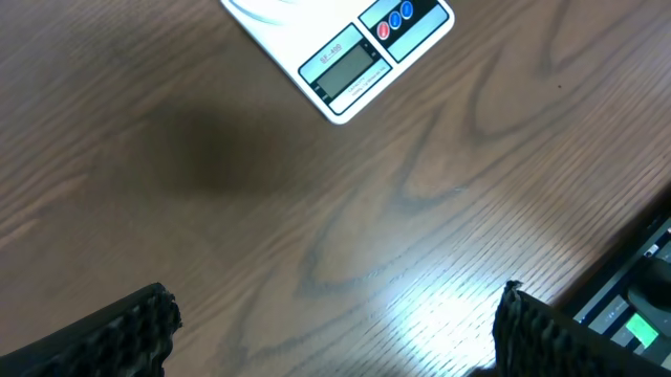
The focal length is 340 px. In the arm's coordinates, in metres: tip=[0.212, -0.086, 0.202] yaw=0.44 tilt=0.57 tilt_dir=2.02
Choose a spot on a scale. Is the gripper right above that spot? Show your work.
Scale: at (343, 43)
Where the gripper would land: (338, 253)
Offset right in the picture ≈ 0.003 m
Offset up in the picture ≈ 0.185 m
Picture right, in the arm's axes = (cos(yaw), sin(yaw)) = (cos(0.44), sin(0.44)) = (0.905, 0.426)
Picture up, in the arm's axes = (-sin(yaw), cos(yaw)) = (-0.426, 0.905)
Move = offset right · picture right + offset up · picture up = 0.003 · (0.905, 0.426) + 0.185 · (-0.426, 0.905) = (-0.076, 0.169) m
New position = tip + move = (0.212, -0.086) + (-0.076, 0.169) = (0.136, 0.083) m
Distance to move = √((-0.076)² + 0.169²) = 0.185 m
Lined up (within 0.02 m)? 0.185 ≥ 0.02, so no
